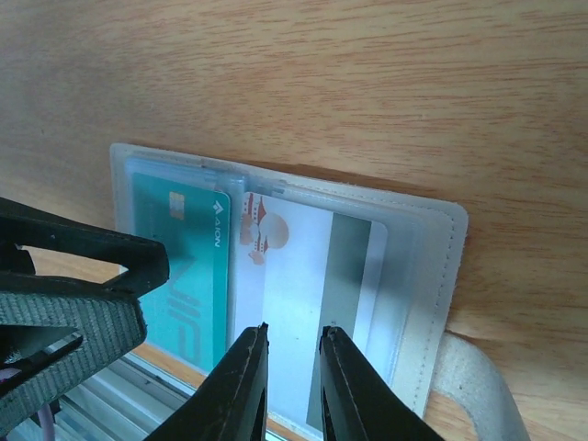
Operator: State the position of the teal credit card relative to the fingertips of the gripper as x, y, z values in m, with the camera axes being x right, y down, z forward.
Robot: (-0.044, -0.034, 0.051)
